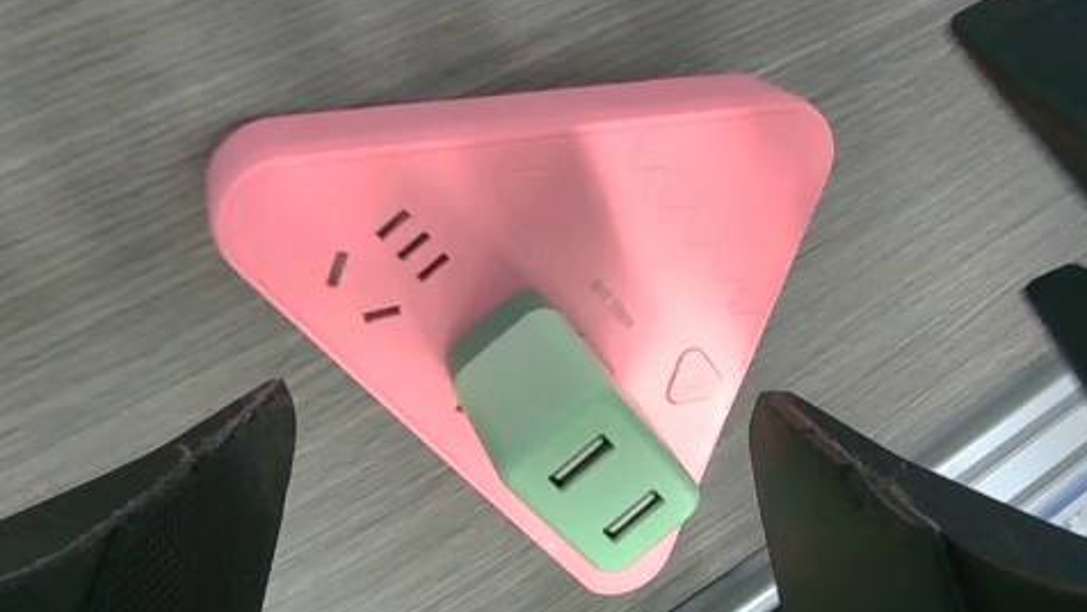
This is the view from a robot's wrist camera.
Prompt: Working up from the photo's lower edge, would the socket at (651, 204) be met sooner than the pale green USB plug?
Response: no

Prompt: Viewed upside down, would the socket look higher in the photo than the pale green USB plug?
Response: no

